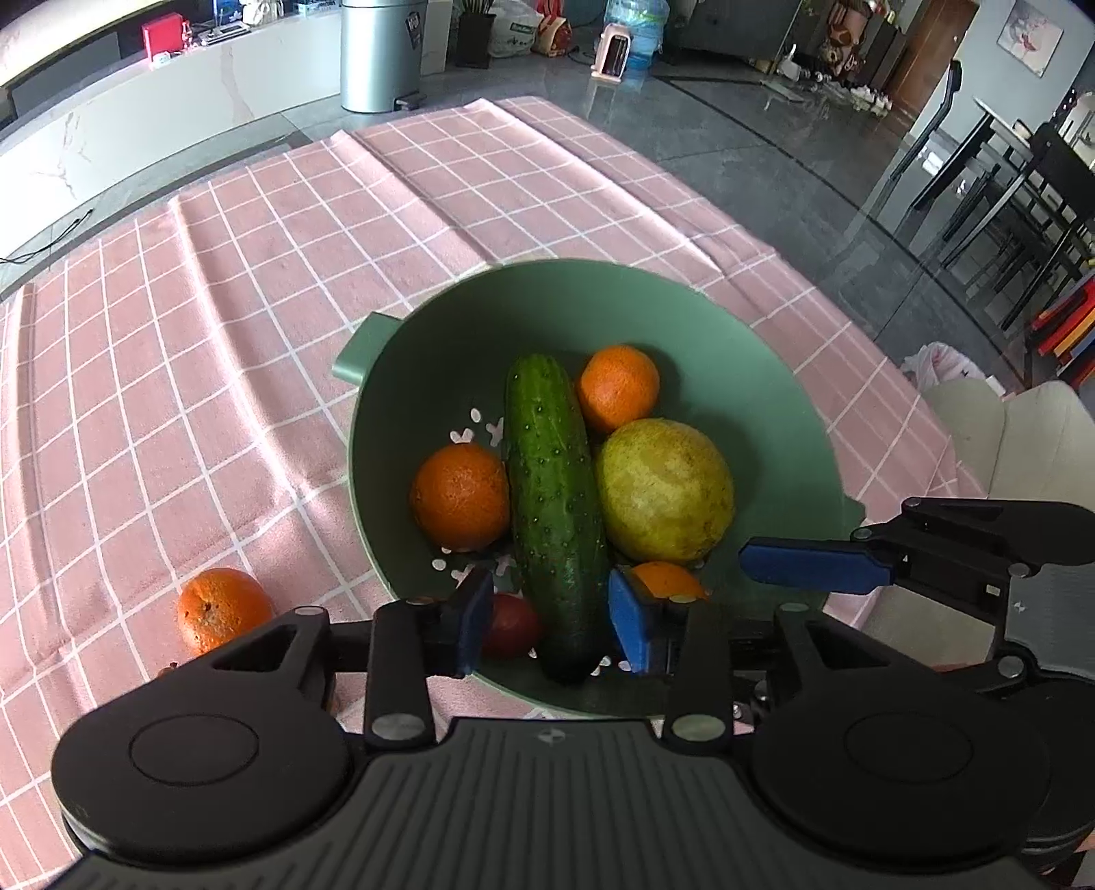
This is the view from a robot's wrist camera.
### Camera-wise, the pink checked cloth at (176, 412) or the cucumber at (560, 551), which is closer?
The cucumber

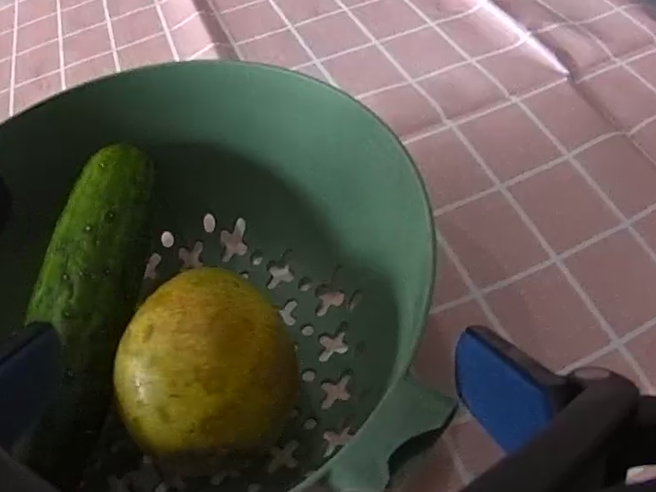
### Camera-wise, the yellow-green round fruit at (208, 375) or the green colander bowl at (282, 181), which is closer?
The yellow-green round fruit

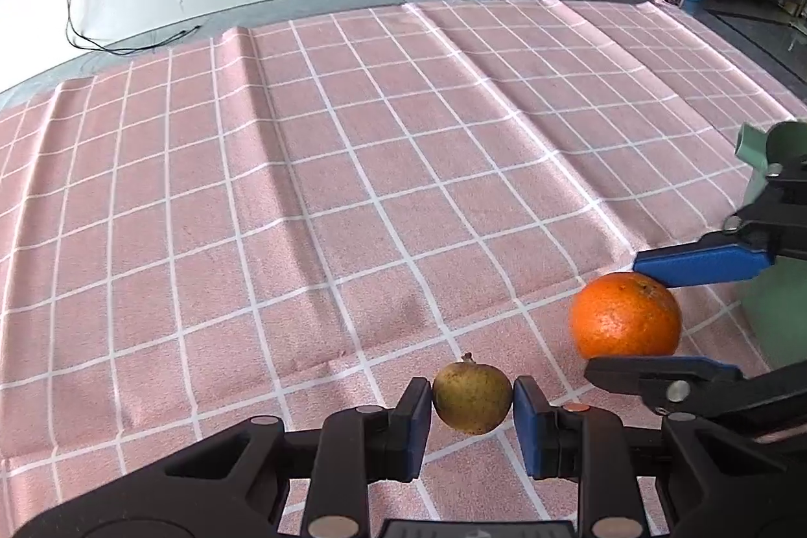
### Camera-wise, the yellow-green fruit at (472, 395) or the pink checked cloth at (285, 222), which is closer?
The yellow-green fruit

